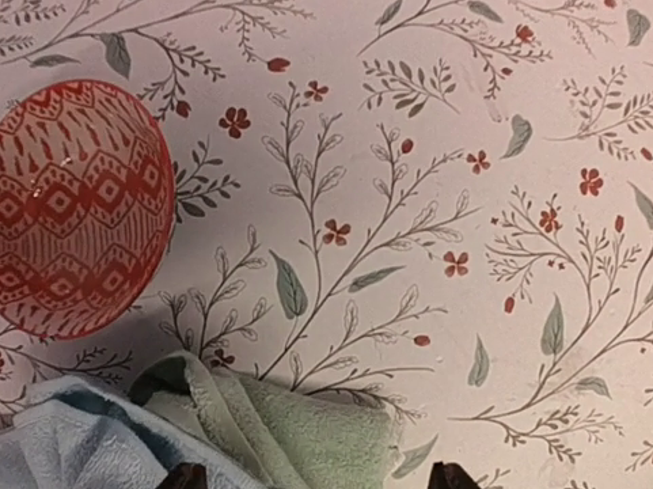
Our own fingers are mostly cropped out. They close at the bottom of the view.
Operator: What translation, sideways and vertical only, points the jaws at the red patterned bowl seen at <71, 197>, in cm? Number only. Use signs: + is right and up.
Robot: [-13.4, +1.6]
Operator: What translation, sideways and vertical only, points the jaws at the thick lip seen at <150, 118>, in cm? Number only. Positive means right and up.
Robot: [-7.0, +6.0]
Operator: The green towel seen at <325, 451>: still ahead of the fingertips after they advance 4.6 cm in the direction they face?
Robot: Yes.
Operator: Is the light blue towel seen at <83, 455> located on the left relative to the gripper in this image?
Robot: Yes.
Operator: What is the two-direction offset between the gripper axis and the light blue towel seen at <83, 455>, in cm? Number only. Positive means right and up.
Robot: [-10.5, -7.2]
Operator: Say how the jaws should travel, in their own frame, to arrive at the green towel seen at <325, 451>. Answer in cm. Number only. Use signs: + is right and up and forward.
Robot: [+0.4, -8.5, +8.2]
